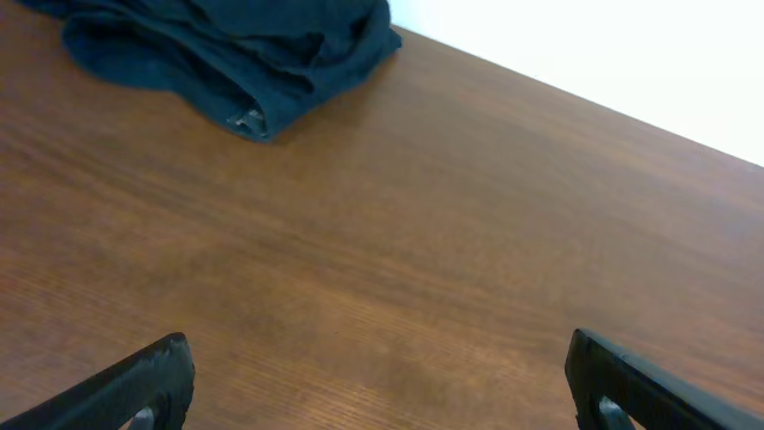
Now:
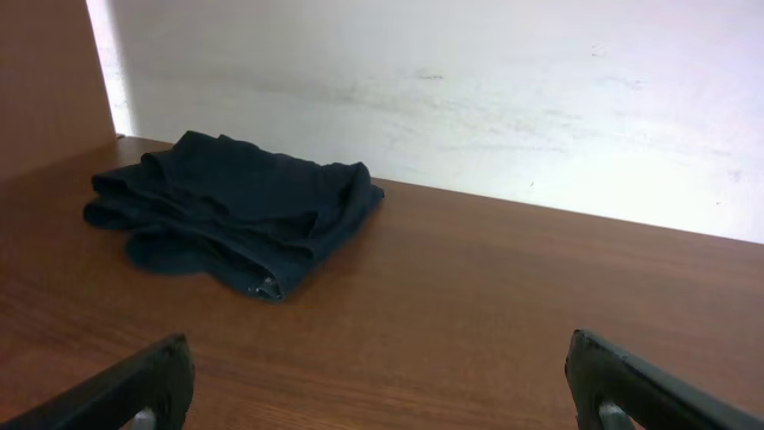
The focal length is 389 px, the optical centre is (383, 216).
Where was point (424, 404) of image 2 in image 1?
[424, 282]
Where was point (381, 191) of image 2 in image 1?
[399, 39]
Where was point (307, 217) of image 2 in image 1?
[309, 44]
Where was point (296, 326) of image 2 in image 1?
[283, 173]
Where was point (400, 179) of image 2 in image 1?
[421, 31]
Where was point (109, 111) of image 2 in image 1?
out of view
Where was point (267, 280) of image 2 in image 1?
[252, 112]
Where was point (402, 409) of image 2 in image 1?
[399, 283]
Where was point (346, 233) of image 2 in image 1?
[354, 76]
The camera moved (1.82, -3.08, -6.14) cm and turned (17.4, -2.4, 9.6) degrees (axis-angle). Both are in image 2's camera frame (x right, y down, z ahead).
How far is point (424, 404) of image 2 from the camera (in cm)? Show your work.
Same point in image 1: (424, 282)
Lens distortion: small
Without the rotation = (424, 282) rotated by (-17.4, 2.4, -9.6) degrees = (468, 404)
Disparity in x = 468 - 424 = 44 px
Pixels from centre = 468 - 383 = 85 px
Depth = (focal length * move right - pixels from centre * move ahead) / disparity = (389 * 1.82 - 85 * (-6.14)) / 44 = (707.98 - (-521.9)) / 44 = 1229.88 / 44 = 28.0 cm
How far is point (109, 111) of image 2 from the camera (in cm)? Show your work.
Same point in image 1: out of view, so can't triangulate
Depth by eye ≈ 64.8 cm
